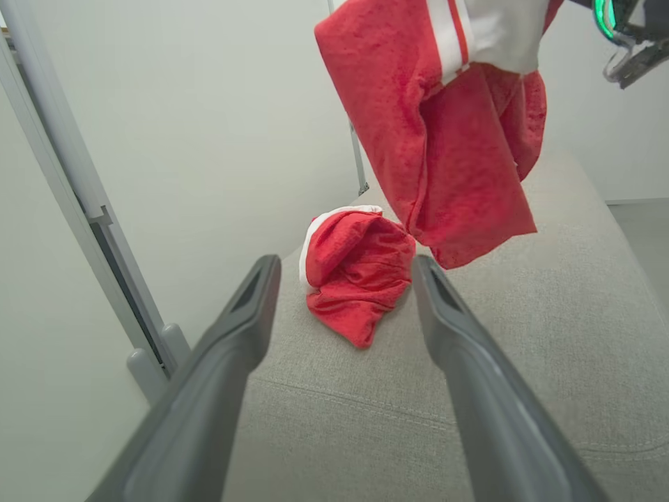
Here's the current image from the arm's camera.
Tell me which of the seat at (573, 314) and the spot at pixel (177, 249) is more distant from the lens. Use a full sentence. In this photo, of the seat at (573, 314) and the spot at pixel (177, 249), the more distant one is the spot at pixel (177, 249).
